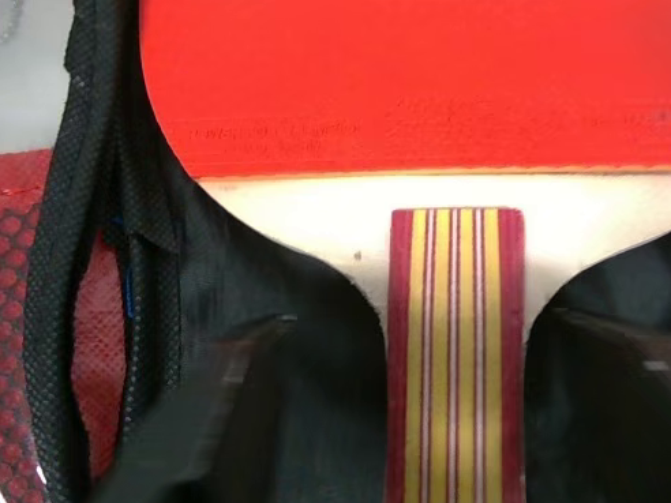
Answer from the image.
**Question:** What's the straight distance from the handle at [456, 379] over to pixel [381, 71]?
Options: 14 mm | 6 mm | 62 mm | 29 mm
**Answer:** 62 mm

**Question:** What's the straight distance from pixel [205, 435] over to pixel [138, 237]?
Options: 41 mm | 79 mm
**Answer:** 79 mm

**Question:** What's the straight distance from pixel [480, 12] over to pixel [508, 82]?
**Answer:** 16 mm.

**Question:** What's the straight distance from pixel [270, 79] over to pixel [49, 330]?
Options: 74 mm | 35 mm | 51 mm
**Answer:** 74 mm

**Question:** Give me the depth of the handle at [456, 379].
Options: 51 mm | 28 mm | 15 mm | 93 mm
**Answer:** 93 mm

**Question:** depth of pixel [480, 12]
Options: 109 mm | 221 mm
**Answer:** 109 mm

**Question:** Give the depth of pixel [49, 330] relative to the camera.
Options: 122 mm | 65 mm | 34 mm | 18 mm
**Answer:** 122 mm

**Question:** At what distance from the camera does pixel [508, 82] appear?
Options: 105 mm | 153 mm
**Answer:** 105 mm

